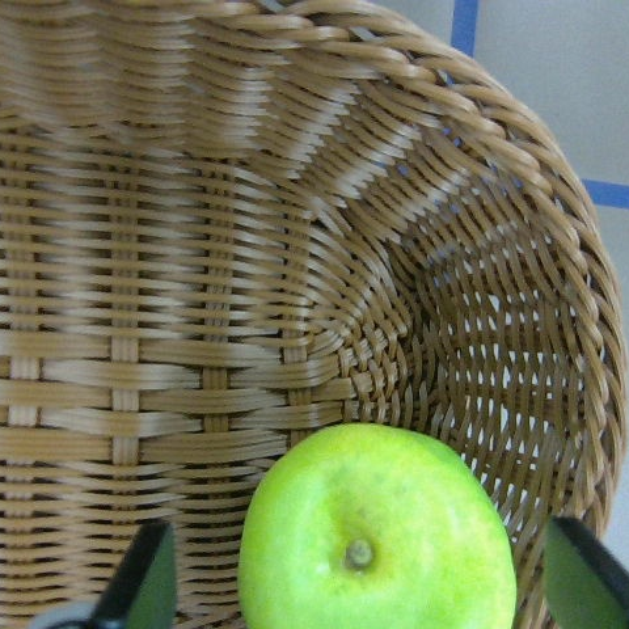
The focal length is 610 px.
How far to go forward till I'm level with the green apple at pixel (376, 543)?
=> 1.6 cm ahead.
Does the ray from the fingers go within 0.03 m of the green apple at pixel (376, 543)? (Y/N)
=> Y
